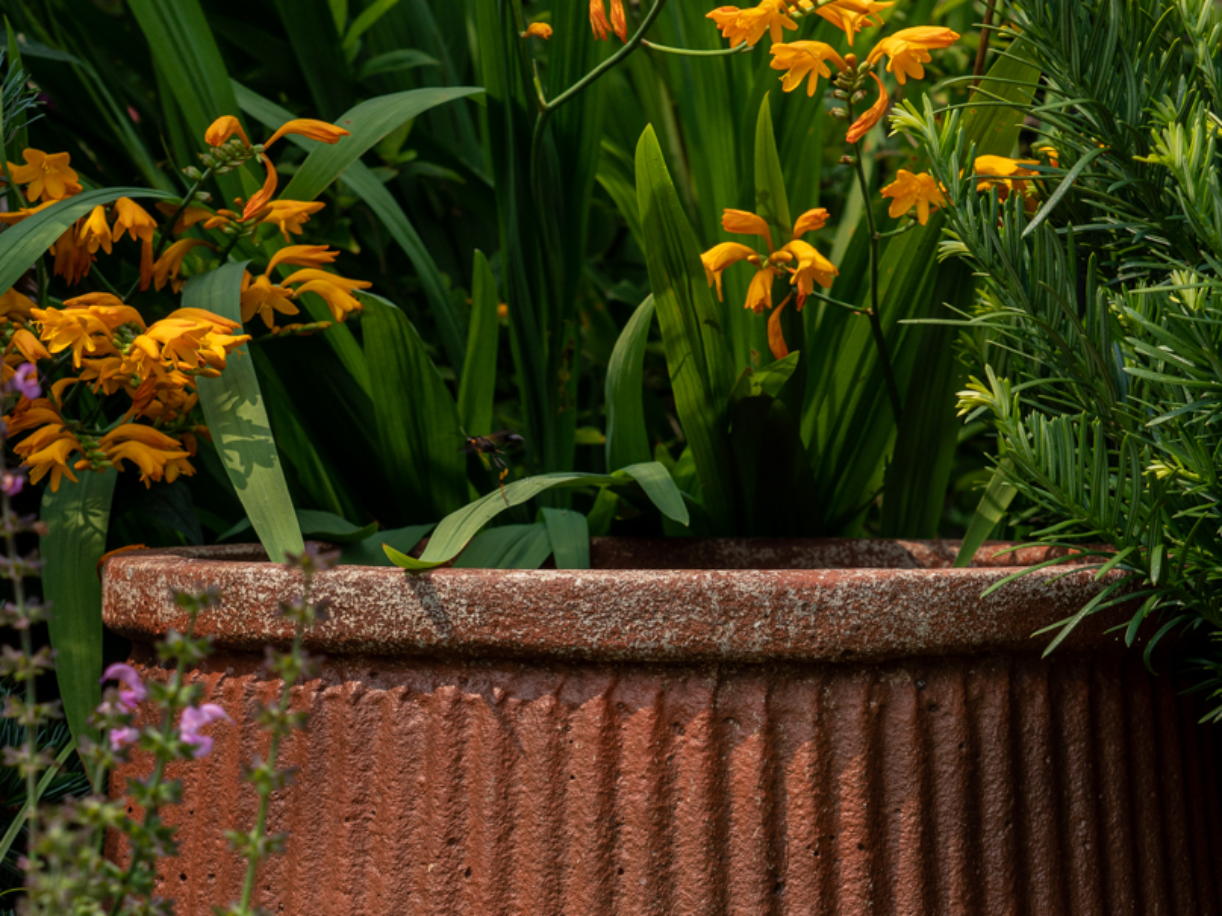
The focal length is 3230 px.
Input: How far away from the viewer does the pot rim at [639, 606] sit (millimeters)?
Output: about 1283 mm
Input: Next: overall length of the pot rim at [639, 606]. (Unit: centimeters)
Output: about 40 cm
